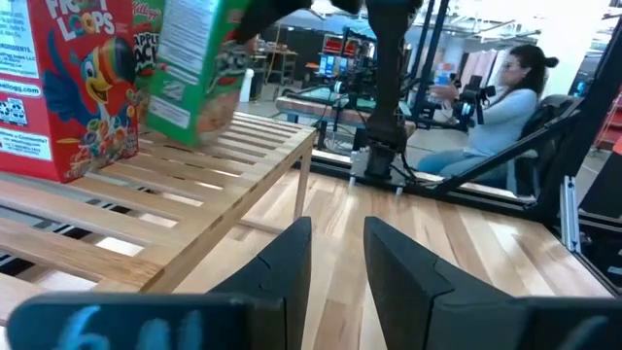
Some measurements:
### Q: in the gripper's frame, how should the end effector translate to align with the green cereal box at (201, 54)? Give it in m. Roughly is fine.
left 0.10 meters and up 0.06 meters

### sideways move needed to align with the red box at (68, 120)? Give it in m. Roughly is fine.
left 0.15 meters

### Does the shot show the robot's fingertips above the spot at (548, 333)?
yes

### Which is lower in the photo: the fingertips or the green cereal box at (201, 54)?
the fingertips

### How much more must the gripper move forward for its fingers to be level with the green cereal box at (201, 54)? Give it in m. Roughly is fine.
0.17 meters

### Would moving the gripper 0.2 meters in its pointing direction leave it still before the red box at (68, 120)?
no

